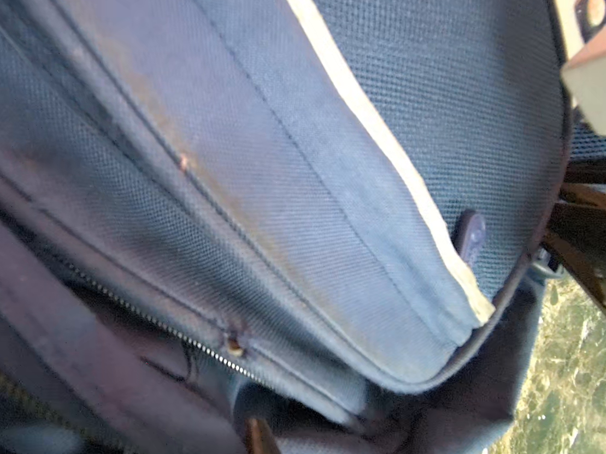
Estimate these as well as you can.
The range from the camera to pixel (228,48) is 3.0 inches.
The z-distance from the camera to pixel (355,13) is 3.9 inches.
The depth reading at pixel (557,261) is 7.5 inches.
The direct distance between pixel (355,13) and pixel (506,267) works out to 4.2 inches.
